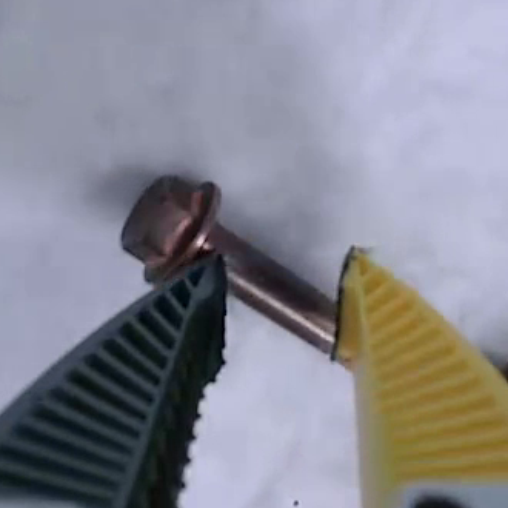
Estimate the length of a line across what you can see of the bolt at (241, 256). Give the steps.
Real size ≈ 3.8 cm
Edge pixels: (131, 212), (313, 286)
Size in pixels = √((313 - 131)² + (286 - 212)²) = 196 px
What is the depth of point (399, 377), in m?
0.10
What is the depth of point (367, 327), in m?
0.11
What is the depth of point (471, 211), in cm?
13.3
